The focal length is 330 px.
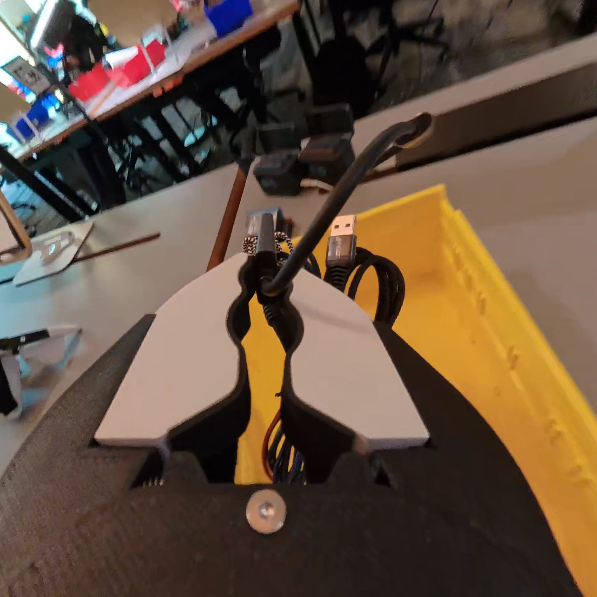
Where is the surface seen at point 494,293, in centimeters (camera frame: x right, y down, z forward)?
(13.1, -0.4, 23.7)

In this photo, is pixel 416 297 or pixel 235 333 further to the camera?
pixel 416 297

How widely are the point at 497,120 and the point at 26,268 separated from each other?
1046 millimetres

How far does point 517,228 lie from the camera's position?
1.184 feet

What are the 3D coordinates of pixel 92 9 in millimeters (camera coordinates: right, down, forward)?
(-898, -1256, 1310)

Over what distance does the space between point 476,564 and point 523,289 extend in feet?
1.096

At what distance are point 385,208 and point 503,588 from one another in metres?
0.287

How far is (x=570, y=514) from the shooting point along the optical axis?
0.218m

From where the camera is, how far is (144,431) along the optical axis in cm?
6.4

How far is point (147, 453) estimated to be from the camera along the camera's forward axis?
0.061m

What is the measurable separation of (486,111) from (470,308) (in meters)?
0.345

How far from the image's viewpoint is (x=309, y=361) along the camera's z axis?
0.082 meters

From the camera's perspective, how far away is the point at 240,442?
25.8 cm

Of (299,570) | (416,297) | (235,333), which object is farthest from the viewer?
(416,297)

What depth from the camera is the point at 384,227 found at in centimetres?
31.6

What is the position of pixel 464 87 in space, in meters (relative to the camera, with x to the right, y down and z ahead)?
(0.254, -0.329, 0.523)

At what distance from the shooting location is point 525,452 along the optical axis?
0.850ft

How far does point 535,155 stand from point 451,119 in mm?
142

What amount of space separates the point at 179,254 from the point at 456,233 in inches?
17.73

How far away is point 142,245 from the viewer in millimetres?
641

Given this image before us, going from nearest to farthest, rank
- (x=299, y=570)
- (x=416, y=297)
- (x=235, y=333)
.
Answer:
(x=299, y=570) < (x=235, y=333) < (x=416, y=297)

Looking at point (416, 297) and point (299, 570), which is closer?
point (299, 570)
